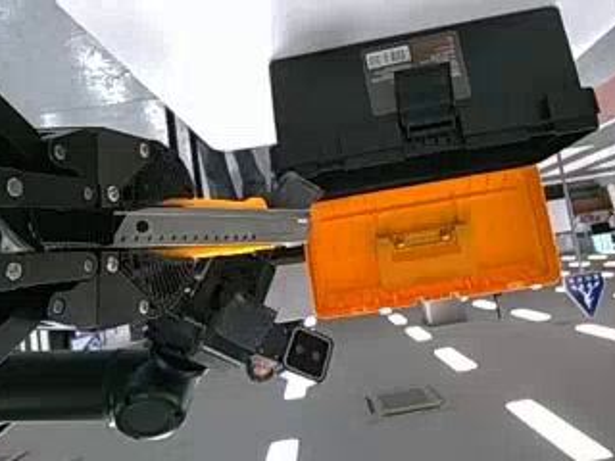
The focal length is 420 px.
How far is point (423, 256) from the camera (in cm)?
64.7
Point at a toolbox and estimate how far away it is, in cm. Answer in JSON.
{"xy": [514, 91], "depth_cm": 44.5}
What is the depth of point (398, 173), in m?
0.62
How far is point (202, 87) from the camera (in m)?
0.53
